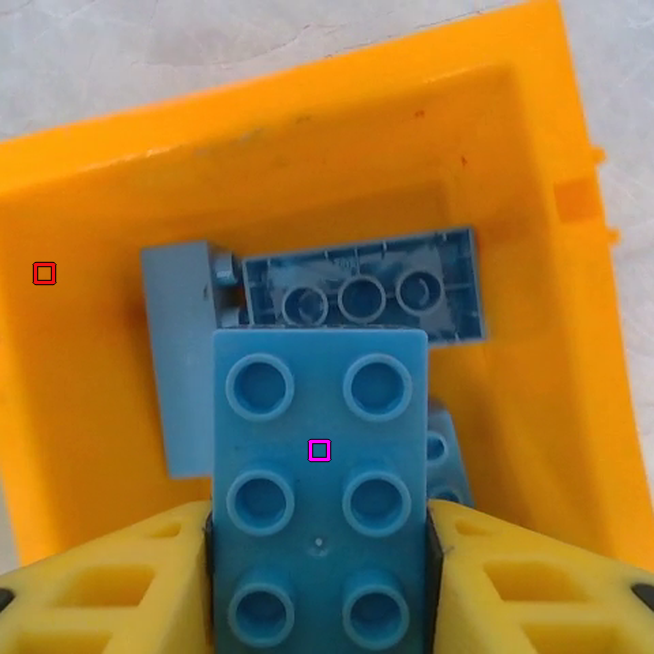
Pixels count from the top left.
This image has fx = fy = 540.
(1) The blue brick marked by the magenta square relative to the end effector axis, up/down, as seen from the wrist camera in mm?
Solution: up: 22 mm
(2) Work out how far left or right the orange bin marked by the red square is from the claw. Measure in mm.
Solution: left: 58 mm
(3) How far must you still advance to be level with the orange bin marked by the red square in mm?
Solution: ~39 mm
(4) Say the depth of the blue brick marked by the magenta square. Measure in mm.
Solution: ~78 mm
